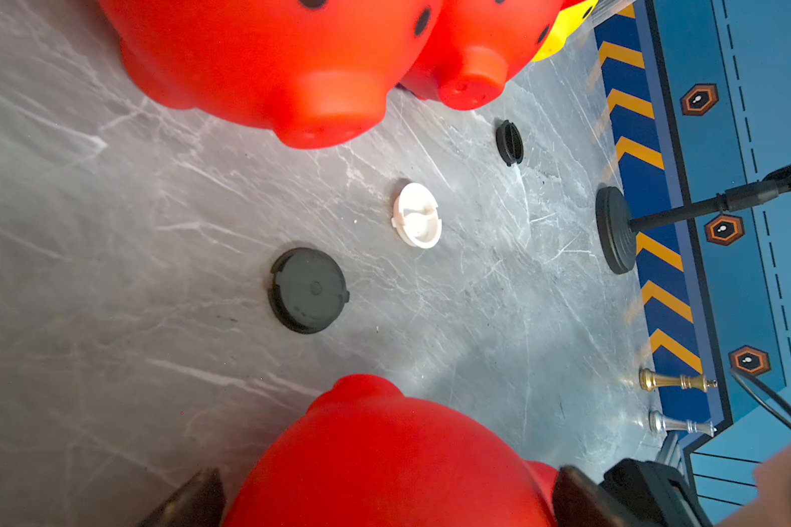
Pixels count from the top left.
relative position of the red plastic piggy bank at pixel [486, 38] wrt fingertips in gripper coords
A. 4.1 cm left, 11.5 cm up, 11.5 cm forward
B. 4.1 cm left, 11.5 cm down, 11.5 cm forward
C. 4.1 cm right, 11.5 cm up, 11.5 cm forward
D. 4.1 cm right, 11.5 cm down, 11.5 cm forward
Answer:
C
